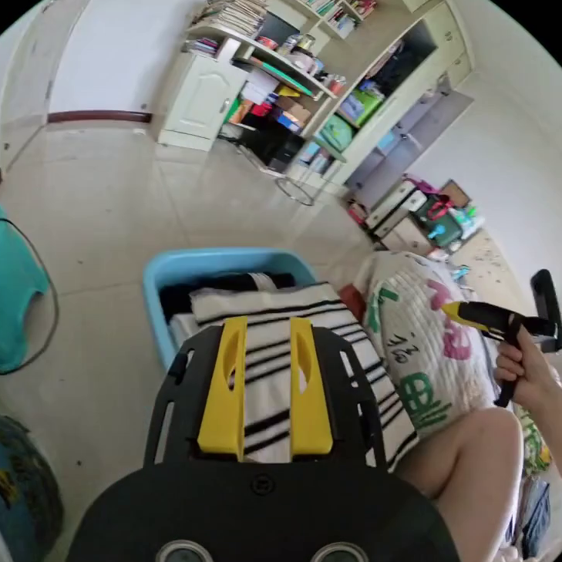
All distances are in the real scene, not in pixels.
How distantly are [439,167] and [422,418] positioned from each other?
9.270 ft

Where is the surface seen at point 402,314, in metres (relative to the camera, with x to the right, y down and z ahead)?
(0.302, 0.073, 0.485)

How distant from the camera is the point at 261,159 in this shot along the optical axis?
2.016 m

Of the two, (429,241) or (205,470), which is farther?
(429,241)

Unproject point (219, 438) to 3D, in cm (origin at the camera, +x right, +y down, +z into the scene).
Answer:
(-1.9, 4.9, 5.5)

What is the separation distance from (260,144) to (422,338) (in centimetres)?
227.7

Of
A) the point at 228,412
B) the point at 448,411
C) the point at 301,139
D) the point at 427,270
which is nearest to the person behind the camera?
the point at 228,412

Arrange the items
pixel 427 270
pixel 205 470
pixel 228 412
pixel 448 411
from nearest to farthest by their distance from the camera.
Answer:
pixel 205 470 < pixel 228 412 < pixel 448 411 < pixel 427 270

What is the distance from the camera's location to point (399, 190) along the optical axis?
2.183m

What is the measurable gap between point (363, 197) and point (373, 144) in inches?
28.99

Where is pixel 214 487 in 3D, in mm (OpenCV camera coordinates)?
(-16, 51, 36)

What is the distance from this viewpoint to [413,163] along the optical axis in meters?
2.212

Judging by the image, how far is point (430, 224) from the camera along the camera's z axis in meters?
2.020

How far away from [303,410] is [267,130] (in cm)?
246.4

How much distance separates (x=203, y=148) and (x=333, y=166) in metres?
1.482

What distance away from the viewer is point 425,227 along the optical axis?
2.064 metres

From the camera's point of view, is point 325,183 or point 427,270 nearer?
point 427,270

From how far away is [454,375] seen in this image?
38.5cm

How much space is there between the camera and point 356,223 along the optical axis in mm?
2612

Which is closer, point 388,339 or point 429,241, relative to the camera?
point 388,339

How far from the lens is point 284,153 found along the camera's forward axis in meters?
1.909

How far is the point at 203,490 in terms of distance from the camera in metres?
0.035

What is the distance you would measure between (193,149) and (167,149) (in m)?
0.259
